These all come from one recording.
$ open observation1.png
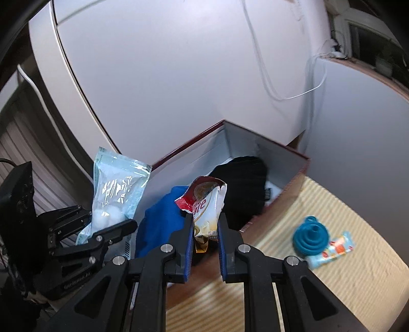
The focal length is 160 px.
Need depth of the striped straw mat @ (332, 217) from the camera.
Approximately 20.4 centimetres
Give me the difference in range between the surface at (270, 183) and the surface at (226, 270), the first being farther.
Approximately 22.0 centimetres
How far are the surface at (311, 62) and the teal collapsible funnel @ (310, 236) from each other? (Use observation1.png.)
Approximately 54.1 centimetres
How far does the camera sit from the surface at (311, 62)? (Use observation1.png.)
Approximately 33.3 centimetres
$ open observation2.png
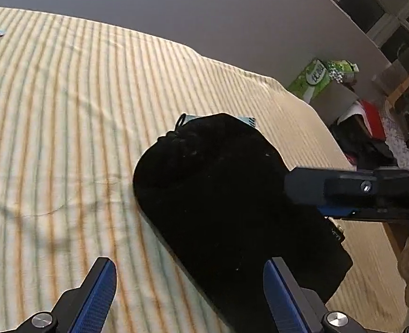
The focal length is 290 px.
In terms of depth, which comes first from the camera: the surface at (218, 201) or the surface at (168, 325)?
The surface at (168, 325)
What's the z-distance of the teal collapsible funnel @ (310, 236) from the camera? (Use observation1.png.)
Approximately 18.1 centimetres
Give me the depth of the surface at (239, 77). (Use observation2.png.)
Approximately 39.5 centimetres
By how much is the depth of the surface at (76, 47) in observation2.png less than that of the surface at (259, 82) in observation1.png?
4.4 centimetres
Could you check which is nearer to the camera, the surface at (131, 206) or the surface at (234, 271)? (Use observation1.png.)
The surface at (234, 271)
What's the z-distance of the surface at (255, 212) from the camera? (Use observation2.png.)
Approximately 16.8 centimetres
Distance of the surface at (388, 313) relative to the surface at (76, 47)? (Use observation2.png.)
Approximately 45.1 centimetres
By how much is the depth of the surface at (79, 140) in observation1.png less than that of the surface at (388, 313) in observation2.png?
9.0 centimetres
